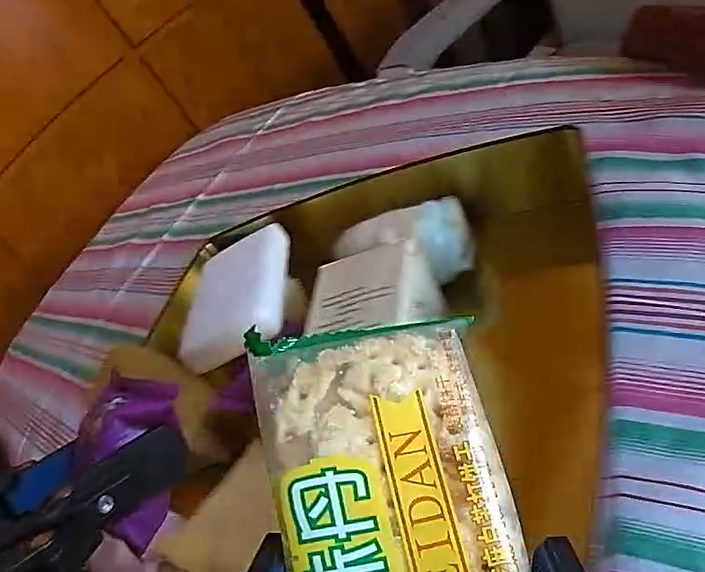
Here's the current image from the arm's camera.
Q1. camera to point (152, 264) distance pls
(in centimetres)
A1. 58.4 centimetres

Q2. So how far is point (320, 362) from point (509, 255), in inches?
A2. 8.4 inches

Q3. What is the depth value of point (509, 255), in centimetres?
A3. 31.5 centimetres

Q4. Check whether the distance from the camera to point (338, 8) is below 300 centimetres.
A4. yes

